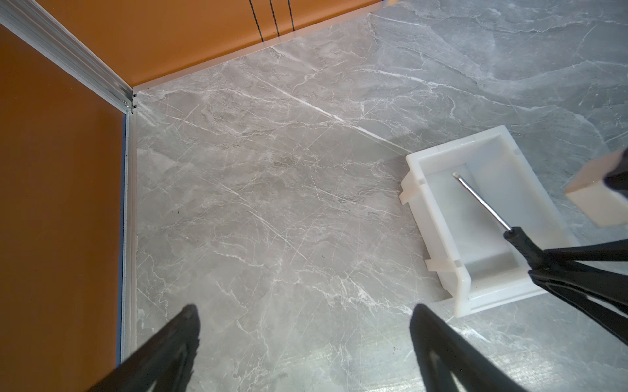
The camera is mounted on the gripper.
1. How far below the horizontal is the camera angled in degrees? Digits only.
71
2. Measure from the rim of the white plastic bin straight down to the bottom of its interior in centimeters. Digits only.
7.8
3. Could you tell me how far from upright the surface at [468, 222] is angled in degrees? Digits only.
88
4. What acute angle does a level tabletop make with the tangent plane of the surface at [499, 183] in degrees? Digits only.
89
